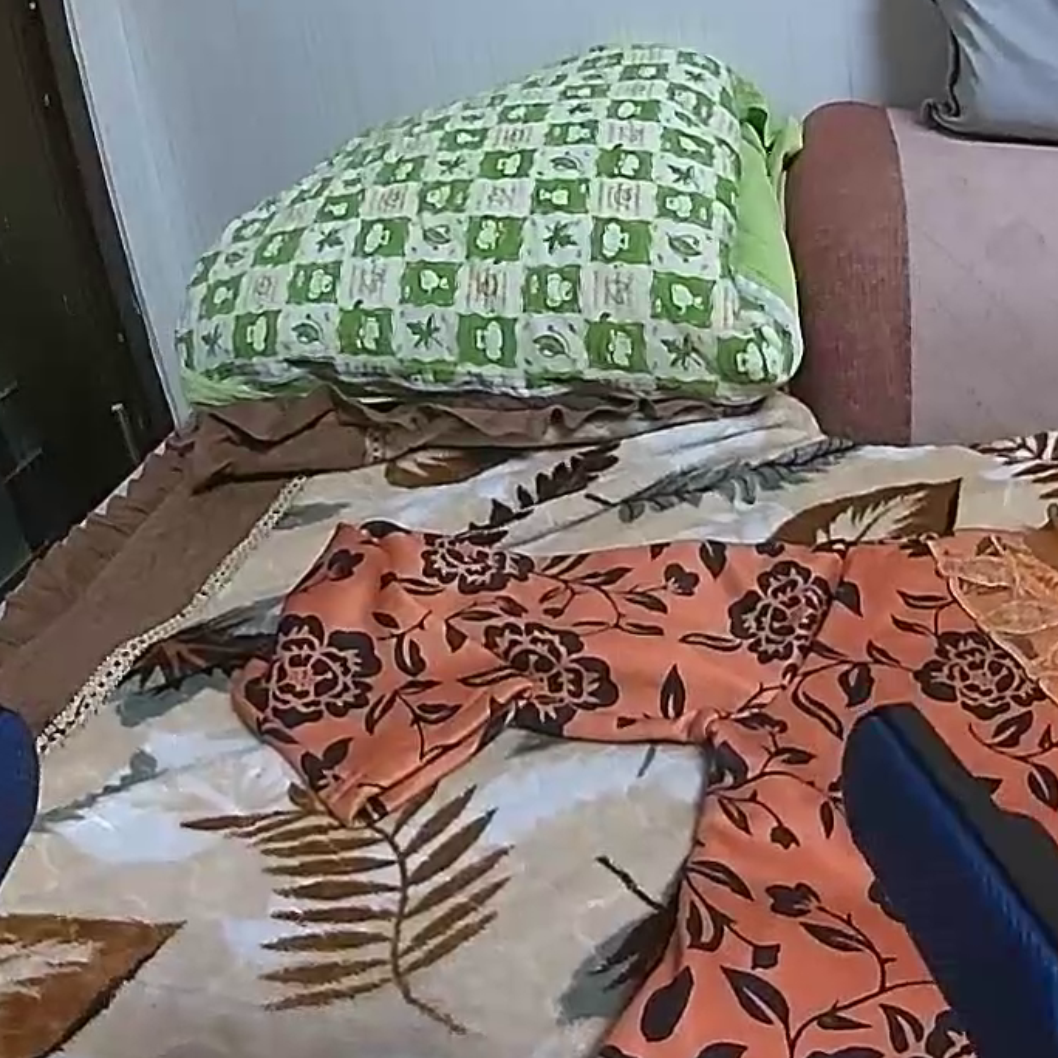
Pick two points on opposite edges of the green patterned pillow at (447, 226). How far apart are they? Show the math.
True size ≈ 48.7 cm
Edges: (230, 228), (782, 223)
Apparent size = √((782 - 230)² + (228 - 223)²) = 552 px
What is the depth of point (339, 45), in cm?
106.5
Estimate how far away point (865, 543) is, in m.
0.551
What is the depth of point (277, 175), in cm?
118.6
